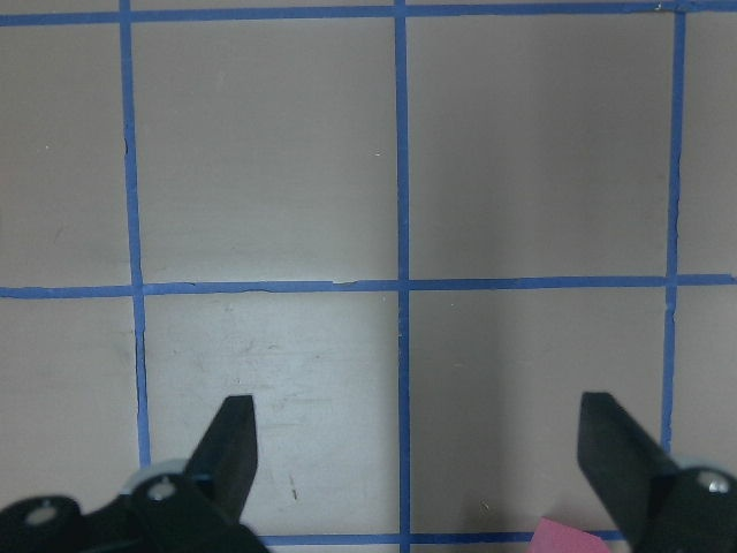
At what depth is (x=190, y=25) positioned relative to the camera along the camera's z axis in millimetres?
483

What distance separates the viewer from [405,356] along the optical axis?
0.489 metres

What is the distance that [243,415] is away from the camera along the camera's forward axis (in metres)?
0.129

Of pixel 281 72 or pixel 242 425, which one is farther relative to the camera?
pixel 281 72

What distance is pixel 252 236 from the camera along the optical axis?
0.487 m

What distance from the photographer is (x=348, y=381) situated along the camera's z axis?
0.489 meters

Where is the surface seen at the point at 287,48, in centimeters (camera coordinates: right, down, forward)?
(-7.8, -20.6, 48.3)

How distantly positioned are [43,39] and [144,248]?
8.32 inches

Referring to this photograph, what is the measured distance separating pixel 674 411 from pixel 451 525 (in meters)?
0.228

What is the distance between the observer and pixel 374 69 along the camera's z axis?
19.04 inches

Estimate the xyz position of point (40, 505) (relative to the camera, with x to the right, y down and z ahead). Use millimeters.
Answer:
(-60, 41, 95)

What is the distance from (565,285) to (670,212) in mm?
116

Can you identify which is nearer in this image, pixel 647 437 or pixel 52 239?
pixel 647 437

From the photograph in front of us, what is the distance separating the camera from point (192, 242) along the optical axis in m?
0.488

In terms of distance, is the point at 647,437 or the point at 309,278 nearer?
the point at 647,437

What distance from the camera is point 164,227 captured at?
0.488 m

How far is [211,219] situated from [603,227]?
358 mm

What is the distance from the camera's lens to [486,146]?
0.485 meters

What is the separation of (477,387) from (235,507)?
395mm

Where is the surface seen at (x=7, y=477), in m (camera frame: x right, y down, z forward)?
(-0.341, 0.188, 0.492)

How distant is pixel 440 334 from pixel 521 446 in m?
0.127
